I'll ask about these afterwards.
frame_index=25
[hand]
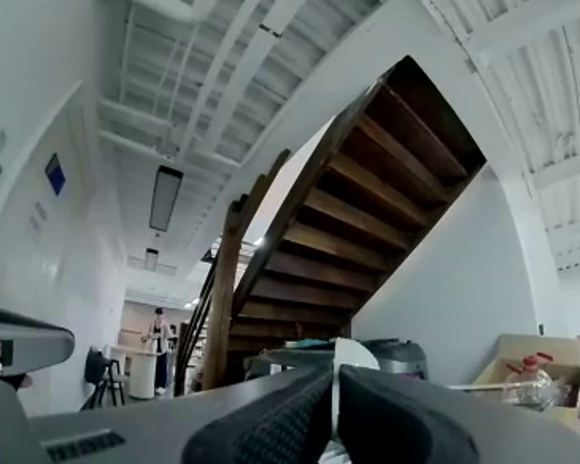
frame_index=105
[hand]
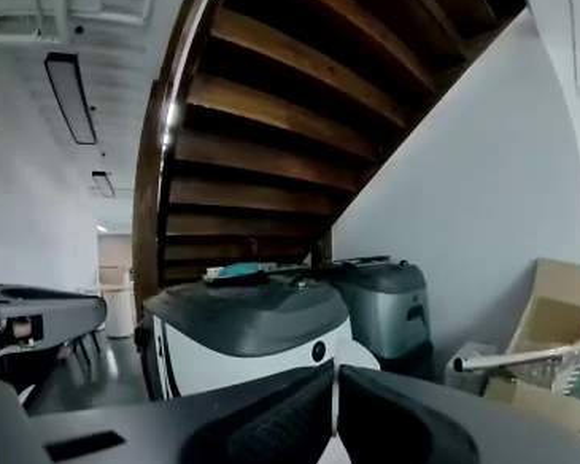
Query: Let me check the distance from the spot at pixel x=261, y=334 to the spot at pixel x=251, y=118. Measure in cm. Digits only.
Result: 91
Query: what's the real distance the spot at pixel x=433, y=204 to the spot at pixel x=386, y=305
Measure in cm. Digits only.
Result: 72
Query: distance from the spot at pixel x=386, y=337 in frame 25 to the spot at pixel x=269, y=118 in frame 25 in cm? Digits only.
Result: 211
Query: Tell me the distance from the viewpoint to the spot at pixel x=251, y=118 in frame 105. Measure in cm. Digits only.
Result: 104
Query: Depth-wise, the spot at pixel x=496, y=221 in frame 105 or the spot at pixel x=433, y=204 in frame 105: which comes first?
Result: spot at pixel x=496, y=221 in frame 105
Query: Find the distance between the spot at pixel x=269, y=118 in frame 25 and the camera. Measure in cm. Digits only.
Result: 170
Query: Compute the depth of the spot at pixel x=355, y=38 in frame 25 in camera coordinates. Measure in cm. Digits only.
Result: 93
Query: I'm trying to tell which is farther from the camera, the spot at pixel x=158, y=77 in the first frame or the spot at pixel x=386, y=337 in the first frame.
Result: spot at pixel x=386, y=337 in the first frame
